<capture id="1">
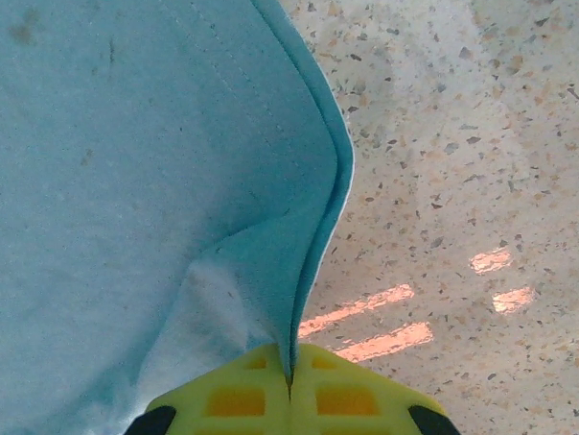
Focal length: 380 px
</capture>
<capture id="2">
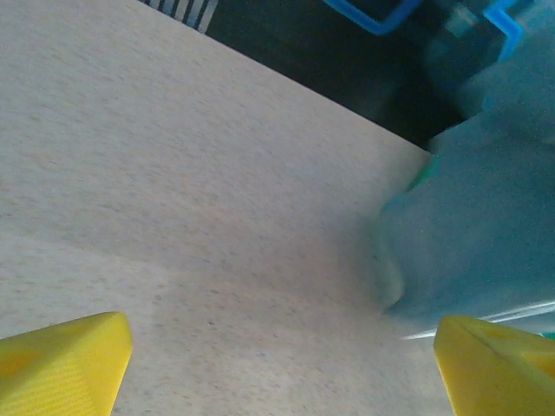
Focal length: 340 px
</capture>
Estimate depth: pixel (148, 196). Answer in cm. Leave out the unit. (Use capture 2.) 38.9
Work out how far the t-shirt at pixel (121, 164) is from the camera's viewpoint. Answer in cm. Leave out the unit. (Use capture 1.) 12.3
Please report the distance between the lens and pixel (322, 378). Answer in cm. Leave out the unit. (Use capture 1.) 7.2
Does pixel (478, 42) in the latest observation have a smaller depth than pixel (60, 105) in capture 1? No.
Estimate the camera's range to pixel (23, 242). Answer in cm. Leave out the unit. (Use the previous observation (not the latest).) 13.6
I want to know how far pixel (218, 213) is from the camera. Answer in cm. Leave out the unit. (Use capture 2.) 42.6
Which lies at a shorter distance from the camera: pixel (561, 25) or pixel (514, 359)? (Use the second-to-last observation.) pixel (561, 25)
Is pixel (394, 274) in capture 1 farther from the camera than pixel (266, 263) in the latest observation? No.
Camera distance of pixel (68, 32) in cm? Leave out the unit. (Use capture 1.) 11.2
